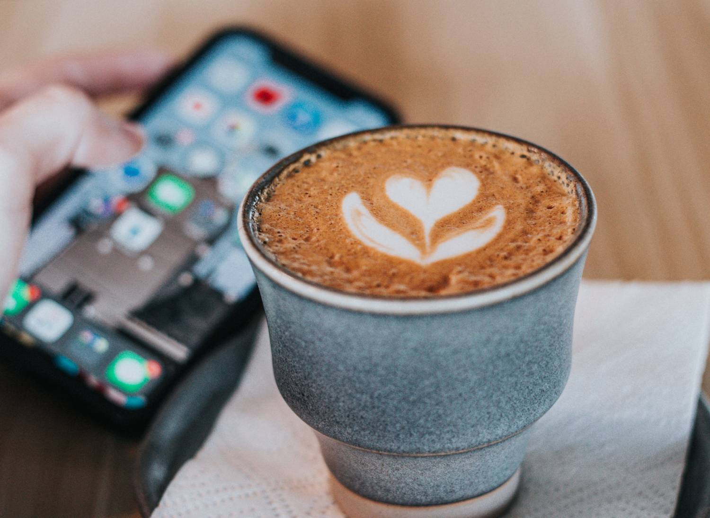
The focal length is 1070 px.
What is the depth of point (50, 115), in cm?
36.6
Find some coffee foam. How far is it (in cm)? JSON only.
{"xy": [417, 213], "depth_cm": 27.3}
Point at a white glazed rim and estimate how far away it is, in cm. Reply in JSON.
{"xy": [416, 303], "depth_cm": 23.0}
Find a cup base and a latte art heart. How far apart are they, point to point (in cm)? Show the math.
Cup base: pixel (439, 511), depth ~ 28.4 cm
Latte art heart: pixel (427, 214), depth ~ 27.2 cm
Difference in the image plane ~ 7.8 cm
Depth difference = 28.4 - 27.2 = 1.2 cm
Distance = sqrt(difference in the image plane**2 + depth difference**2) = sqrt(7.8**2 + 1.2**2) = 7.9 cm
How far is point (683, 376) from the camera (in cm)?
31.4
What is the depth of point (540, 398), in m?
0.258
